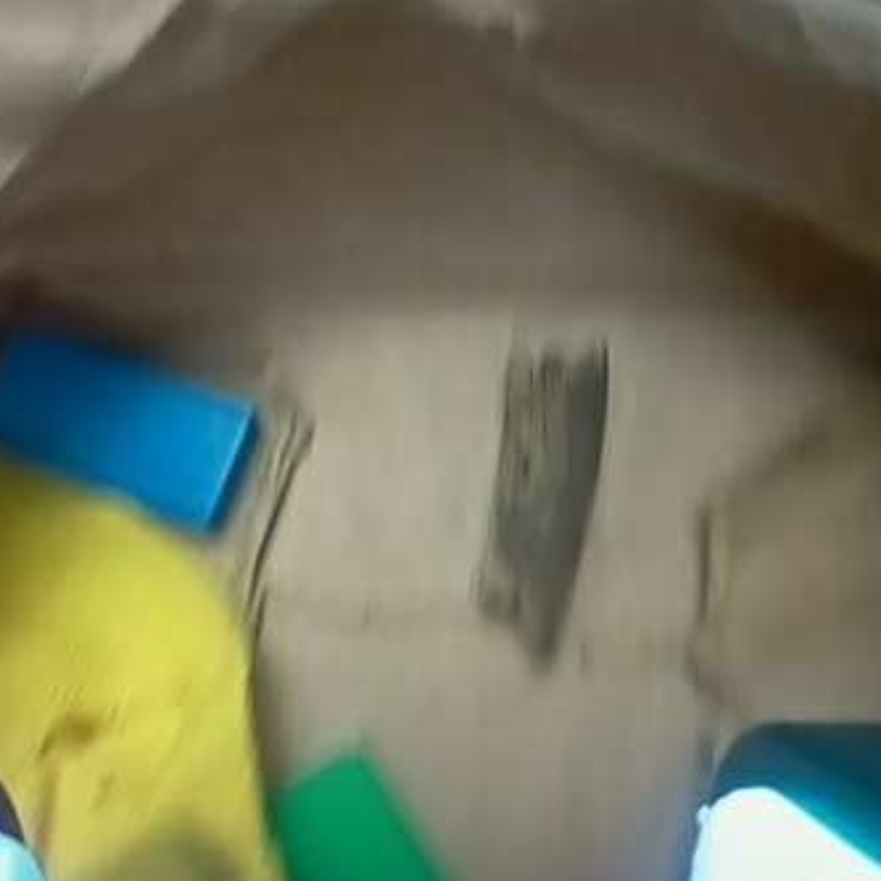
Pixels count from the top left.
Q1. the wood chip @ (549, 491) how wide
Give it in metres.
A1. 0.022

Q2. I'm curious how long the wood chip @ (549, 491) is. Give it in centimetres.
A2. 6.7

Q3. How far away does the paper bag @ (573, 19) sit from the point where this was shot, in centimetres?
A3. 13.6

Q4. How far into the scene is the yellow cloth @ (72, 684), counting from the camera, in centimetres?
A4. 18.6

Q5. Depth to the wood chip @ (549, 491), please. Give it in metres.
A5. 0.192

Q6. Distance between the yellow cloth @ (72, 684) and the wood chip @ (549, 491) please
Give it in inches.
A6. 4.4

